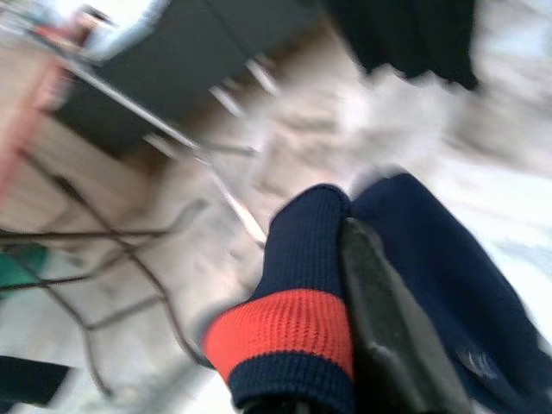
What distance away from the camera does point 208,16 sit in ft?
3.606

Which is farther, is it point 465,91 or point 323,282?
point 465,91

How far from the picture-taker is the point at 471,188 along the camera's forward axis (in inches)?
32.92

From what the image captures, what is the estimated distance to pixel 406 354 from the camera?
74 mm

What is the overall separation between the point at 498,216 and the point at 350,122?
20.98 inches

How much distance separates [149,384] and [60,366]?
57.6cm

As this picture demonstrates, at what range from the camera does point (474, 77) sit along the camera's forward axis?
34.03 inches

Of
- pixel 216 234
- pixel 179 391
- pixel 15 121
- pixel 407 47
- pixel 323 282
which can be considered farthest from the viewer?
pixel 216 234

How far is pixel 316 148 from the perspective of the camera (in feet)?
3.803

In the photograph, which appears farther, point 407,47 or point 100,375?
point 100,375

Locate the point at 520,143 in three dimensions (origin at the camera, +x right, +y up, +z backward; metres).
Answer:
(0.586, 0.146, -0.827)

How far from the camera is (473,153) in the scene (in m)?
0.868

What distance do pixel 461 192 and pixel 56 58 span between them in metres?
0.991

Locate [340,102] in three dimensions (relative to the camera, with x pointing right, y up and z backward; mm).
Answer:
(222, 358, -1211)

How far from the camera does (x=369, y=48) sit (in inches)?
35.26

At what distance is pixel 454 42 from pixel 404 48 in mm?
117

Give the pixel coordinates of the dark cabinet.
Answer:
[198,68]

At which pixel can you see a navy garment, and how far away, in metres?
[303,293], 0.065 metres

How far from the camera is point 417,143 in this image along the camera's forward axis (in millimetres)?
956
